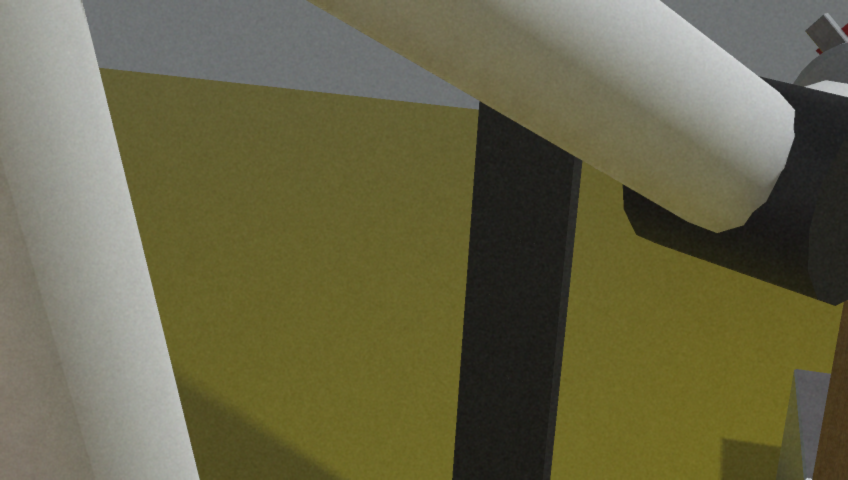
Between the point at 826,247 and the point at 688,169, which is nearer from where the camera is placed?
the point at 688,169

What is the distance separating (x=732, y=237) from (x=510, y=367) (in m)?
1.320

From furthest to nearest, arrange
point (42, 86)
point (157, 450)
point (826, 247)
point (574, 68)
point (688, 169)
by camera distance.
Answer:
point (826, 247) → point (688, 169) → point (574, 68) → point (157, 450) → point (42, 86)

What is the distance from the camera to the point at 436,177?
4.063 m

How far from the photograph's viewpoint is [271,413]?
258.2cm

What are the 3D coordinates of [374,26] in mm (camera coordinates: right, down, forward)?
(-13, -57, 358)

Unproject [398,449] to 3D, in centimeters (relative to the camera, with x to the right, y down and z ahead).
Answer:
(-4.7, 38.9, 247.7)

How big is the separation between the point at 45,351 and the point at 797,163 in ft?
0.870

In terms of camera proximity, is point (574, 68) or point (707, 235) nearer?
point (574, 68)

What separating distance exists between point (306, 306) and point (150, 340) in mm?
2755

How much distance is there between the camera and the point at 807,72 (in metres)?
0.602

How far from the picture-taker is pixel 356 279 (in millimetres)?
3253

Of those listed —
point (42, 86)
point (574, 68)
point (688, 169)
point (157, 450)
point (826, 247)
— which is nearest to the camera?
point (42, 86)

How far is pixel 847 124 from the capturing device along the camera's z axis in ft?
1.500

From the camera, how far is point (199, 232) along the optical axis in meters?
3.499

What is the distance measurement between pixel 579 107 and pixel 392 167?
3743mm

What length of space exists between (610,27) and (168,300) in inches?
108.82

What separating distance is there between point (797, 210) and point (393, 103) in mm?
4454

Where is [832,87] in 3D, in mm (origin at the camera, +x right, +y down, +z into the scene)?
(165, -61, 538)

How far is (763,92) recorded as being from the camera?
1.488 ft

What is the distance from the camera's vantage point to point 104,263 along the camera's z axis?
31.5 cm

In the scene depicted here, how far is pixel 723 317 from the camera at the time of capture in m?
3.157
